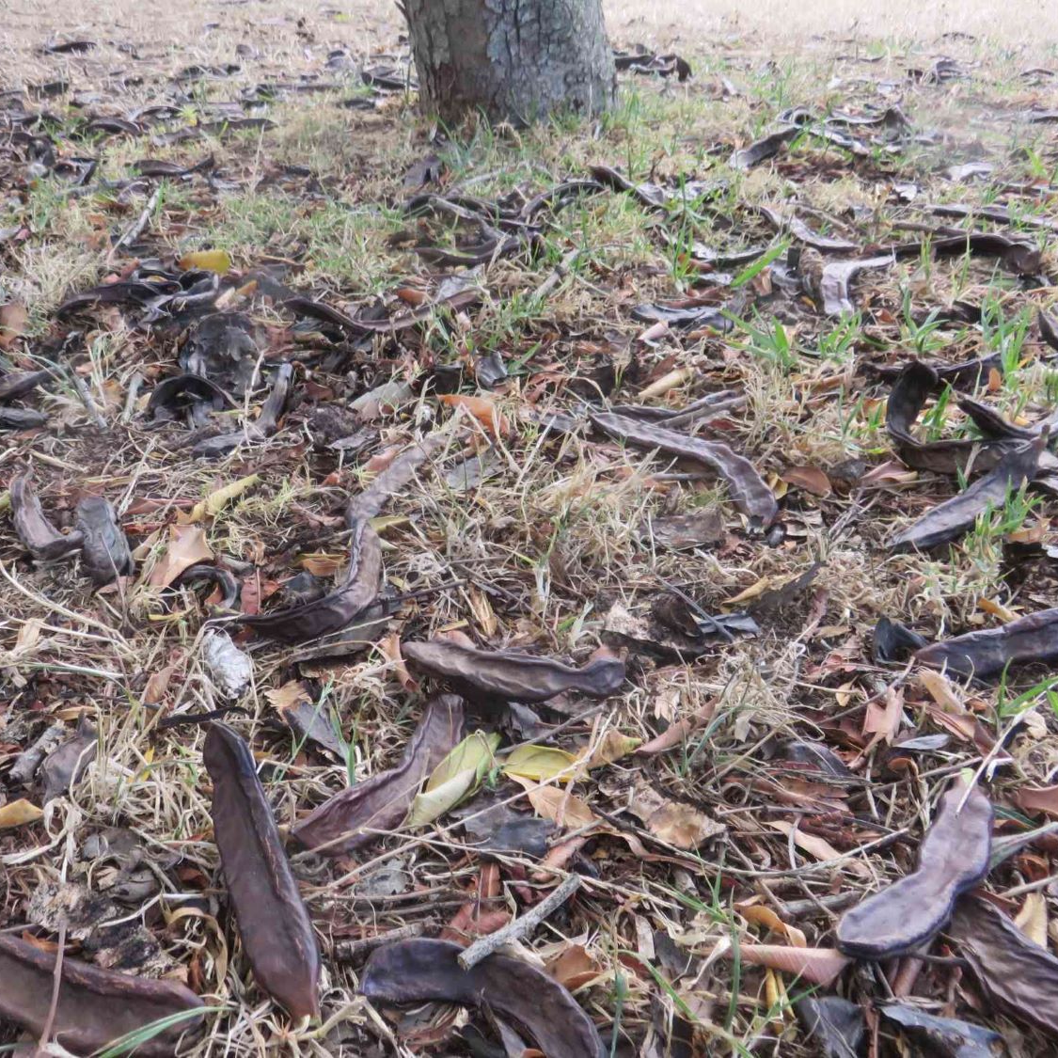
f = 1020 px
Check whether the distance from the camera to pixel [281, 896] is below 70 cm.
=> Yes
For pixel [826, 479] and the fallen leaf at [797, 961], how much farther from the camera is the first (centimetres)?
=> 25.3 cm
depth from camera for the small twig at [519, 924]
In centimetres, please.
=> 42.2 cm
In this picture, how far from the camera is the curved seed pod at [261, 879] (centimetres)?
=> 43.5 cm
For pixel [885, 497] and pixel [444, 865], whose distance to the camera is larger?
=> Pixel [885, 497]
